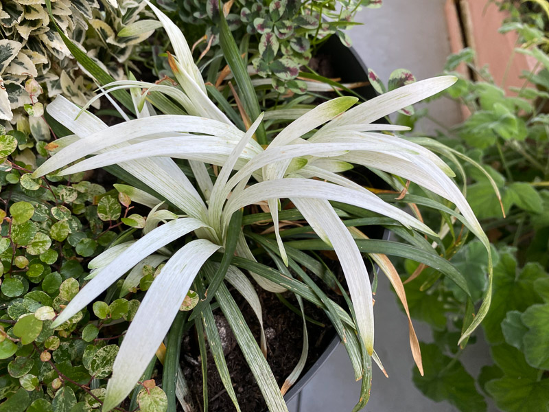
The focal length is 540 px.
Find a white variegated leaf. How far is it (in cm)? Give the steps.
Position in the image: (127, 263)
Edge pixels: (52, 325), (191, 218)
Apparent size = sqrt((191 - 52)^2 + (325 - 218)^2) = 175 px
True size ≈ 14.0 cm
Distance = focal length * true size / apparent size = 540 * 14.0 / 175 = 43.2 cm
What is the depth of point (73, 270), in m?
0.532
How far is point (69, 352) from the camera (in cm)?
48.9
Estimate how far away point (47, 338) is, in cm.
46.4
